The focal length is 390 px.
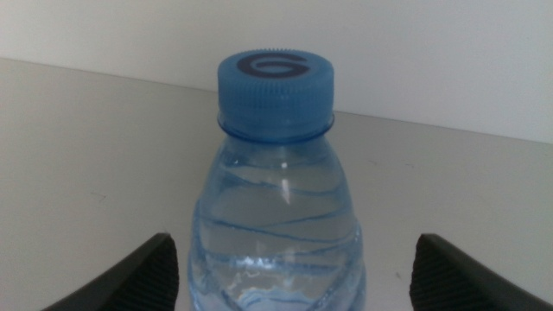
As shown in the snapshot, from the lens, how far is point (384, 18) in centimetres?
39.1

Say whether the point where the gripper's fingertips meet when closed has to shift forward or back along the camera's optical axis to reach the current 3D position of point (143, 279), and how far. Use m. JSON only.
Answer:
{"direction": "back", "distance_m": 0.025}

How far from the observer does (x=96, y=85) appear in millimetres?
521

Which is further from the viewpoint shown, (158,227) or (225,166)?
(225,166)

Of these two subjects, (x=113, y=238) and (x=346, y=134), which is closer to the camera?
(x=113, y=238)

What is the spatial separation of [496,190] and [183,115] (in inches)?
12.79

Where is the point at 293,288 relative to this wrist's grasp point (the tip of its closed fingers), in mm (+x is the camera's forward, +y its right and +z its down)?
(129, 7, 51)

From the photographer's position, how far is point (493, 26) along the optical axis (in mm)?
367

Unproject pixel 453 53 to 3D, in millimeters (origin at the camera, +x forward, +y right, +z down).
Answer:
(391, 182, -104)

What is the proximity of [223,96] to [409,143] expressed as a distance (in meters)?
0.209

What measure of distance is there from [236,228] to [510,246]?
7.81 inches

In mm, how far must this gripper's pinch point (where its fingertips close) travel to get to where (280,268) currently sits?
149

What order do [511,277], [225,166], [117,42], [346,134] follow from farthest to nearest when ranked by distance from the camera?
1. [117,42]
2. [346,134]
3. [225,166]
4. [511,277]

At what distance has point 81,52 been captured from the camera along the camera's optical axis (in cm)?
51.6

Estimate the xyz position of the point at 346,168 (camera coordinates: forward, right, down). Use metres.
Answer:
(0.366, 0.071, 0.010)

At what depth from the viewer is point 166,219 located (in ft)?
0.978

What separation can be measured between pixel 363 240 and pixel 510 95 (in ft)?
0.802

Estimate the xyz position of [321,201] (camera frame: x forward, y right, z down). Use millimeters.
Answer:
(323, 42, 37)

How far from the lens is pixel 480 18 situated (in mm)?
366

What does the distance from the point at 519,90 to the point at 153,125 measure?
0.381 meters

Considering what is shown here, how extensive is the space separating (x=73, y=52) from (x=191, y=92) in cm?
16.8

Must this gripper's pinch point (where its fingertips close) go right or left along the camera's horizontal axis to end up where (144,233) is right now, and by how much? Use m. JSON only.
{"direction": "left", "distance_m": 0.099}

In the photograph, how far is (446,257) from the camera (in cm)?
9.7

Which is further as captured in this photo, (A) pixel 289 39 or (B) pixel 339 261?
(A) pixel 289 39

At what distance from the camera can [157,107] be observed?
464 millimetres

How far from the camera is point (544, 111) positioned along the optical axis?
0.400 metres

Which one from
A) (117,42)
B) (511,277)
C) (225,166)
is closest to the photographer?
(511,277)
